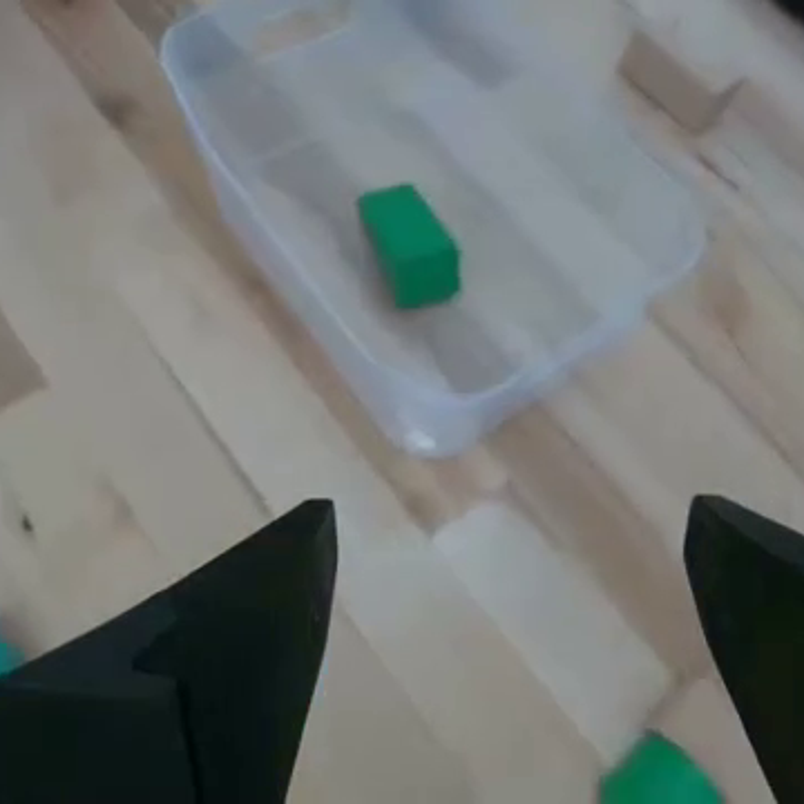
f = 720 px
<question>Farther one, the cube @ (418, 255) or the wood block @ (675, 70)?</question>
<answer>the wood block</answer>
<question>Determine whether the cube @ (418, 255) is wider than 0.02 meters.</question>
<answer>yes</answer>
